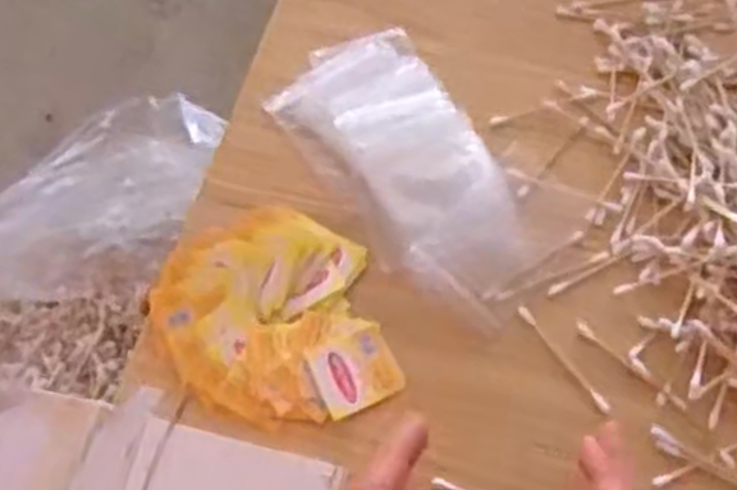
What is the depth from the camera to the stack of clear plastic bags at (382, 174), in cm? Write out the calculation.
Opposite edges: (316, 51), (507, 295)
Actual size across the view ≈ 17.4 cm
Size in pixels = √((507 − 316)² + (295 − 51)²) = 310 px
Focal length ≈ 950 px
Distance from the camera = focal length × actual size / size in pixels = 950 × 17.4 / 310 = 53.3 cm
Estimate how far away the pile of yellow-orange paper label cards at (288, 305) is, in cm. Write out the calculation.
Opposite edges: (147, 328), (380, 328)
Actual size across the view ≈ 12.2 cm
Size in pixels = 380 − 147 = 233 px
Distance from the camera = focal length × actual size / size in pixels = 950 × 12.2 / 233 = 49.7 cm
